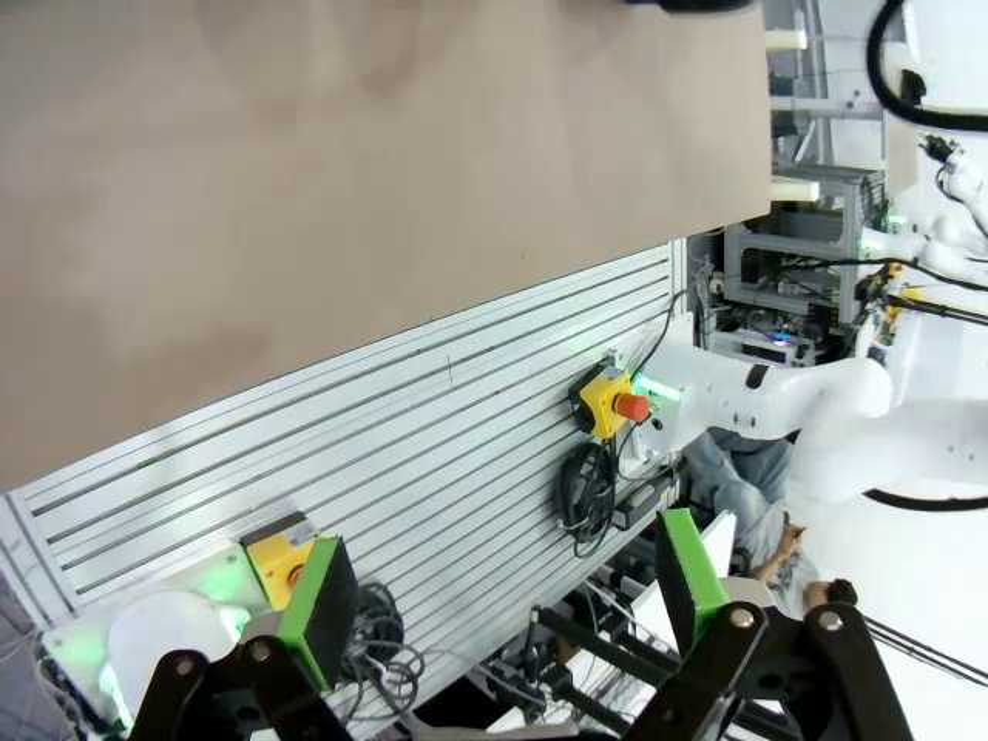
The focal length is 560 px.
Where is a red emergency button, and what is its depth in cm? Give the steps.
Position in the image: (633, 408)
Opposite edges: (614, 401), (649, 412)
Size in pixels = √((649 − 614)² + (412 − 401)²) = 37 px
Real size ≈ 5.3 cm
Depth = focal length × real size / size in pixels = 560 × 5.3 / 37 = 80.2 cm
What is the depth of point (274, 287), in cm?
34.6
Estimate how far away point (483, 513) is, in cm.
75.3
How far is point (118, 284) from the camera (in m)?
0.28
